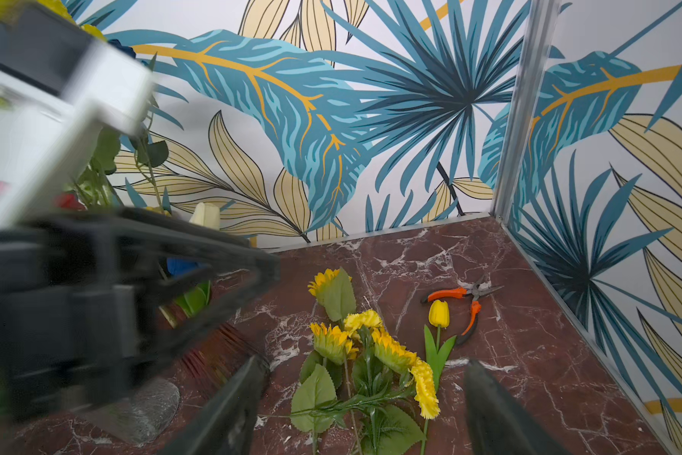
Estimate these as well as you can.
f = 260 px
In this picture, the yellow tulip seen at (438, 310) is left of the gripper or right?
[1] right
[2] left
[1] right
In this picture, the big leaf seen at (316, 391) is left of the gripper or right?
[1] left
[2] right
[1] left
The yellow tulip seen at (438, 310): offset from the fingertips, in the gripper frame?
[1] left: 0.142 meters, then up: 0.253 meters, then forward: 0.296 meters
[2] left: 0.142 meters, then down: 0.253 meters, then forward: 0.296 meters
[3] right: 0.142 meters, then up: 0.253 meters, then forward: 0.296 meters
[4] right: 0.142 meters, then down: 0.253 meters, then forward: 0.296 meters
[4] right: 0.142 meters, then down: 0.253 meters, then forward: 0.296 meters
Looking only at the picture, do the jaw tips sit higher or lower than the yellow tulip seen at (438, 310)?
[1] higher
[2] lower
[2] lower
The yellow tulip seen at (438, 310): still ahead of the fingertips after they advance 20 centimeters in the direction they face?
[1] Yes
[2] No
[1] Yes
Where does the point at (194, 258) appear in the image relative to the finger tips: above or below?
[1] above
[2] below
[1] above
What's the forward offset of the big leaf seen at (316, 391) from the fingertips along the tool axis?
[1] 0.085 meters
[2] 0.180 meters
[2] 0.180 meters
